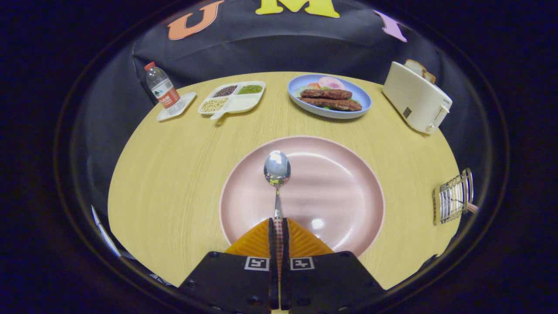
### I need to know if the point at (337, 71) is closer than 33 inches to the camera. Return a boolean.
true

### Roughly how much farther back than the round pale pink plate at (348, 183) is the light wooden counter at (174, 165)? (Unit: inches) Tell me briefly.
Roughly 1.3 inches.

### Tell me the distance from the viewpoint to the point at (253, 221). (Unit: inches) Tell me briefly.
6.0 inches, roughly.

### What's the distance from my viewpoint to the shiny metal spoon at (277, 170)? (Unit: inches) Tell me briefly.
I'd say 7.2 inches.

